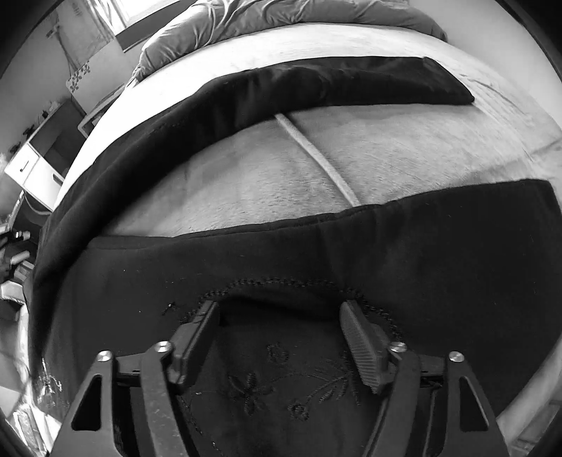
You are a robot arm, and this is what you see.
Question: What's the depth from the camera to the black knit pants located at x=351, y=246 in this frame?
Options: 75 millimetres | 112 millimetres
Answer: 112 millimetres

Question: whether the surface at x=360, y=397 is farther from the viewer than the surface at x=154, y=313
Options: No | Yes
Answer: No

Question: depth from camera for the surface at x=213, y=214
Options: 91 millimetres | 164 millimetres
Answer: 164 millimetres

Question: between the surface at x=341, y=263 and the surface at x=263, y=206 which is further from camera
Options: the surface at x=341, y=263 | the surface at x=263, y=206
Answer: the surface at x=263, y=206

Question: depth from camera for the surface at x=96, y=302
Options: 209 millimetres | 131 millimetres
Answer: 131 millimetres

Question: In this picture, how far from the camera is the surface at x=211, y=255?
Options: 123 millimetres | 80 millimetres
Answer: 123 millimetres

